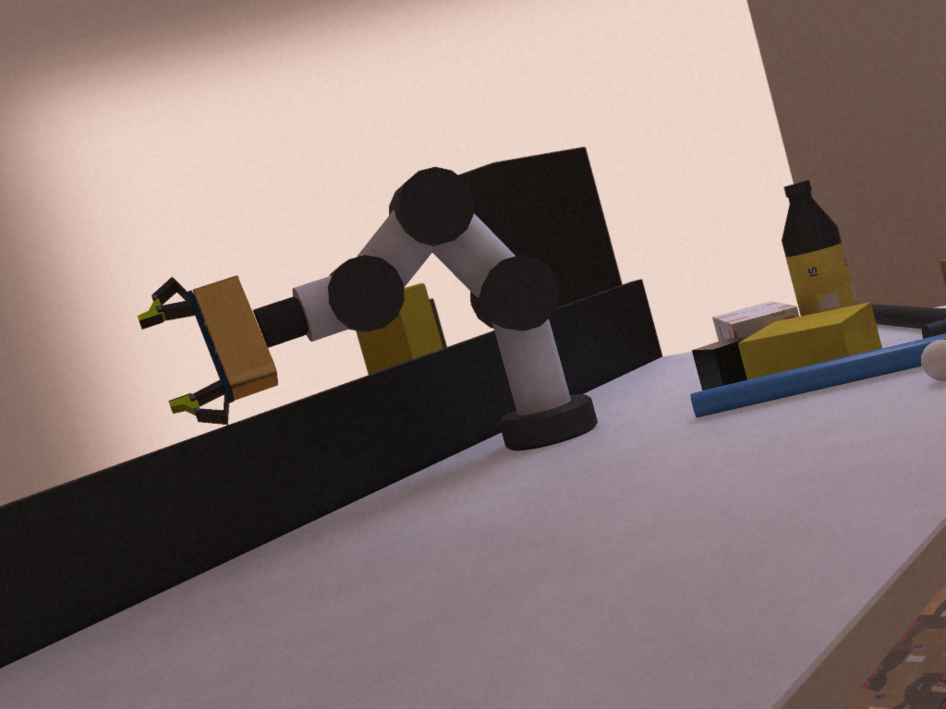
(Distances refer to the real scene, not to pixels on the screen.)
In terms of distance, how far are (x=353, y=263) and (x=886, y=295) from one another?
477.8 centimetres

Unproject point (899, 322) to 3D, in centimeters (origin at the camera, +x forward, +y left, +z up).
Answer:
(133.7, -49.8, 3.7)

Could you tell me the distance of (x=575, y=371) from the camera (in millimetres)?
1554

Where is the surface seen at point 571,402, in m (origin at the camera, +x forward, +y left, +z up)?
(1.244, -0.107, -0.053)

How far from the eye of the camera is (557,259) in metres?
3.757

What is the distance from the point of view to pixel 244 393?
3.915 ft

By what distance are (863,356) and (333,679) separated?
65.6 cm

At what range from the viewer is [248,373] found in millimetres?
1172

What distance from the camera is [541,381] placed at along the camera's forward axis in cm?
123.8

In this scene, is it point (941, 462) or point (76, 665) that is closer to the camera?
point (941, 462)

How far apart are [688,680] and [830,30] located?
530.5 cm

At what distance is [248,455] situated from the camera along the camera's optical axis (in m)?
1.131

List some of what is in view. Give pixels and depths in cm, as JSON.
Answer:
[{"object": "cube", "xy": [720, 364], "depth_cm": 126.0}]

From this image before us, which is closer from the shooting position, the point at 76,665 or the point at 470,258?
the point at 76,665

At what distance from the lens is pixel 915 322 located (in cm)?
129.1

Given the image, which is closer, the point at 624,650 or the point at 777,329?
the point at 624,650

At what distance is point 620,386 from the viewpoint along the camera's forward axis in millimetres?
1523

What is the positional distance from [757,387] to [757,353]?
9.4 centimetres
